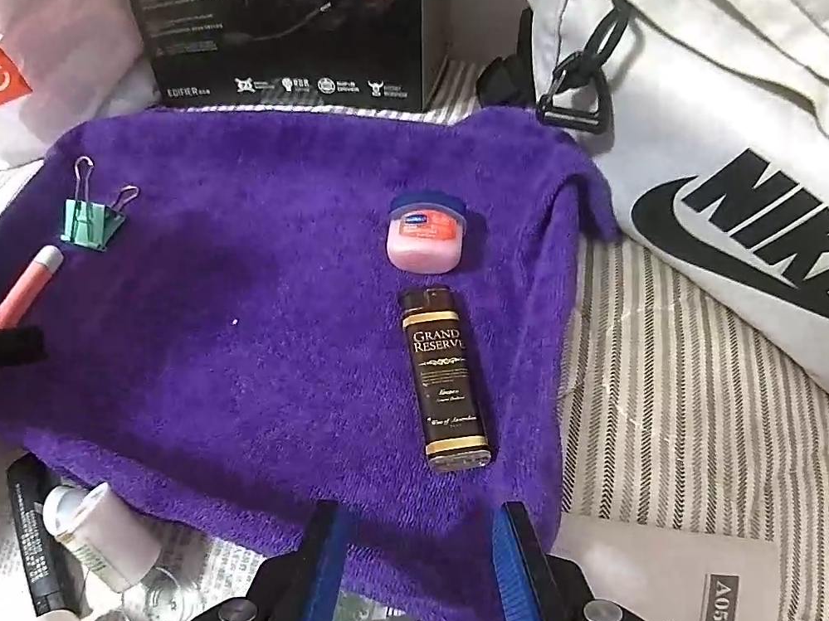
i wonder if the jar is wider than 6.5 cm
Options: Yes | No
No
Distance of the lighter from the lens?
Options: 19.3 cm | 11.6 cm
19.3 cm
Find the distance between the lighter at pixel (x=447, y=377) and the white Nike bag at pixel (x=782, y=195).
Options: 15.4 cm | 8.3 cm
15.4 cm
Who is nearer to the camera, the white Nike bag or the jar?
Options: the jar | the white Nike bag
the white Nike bag
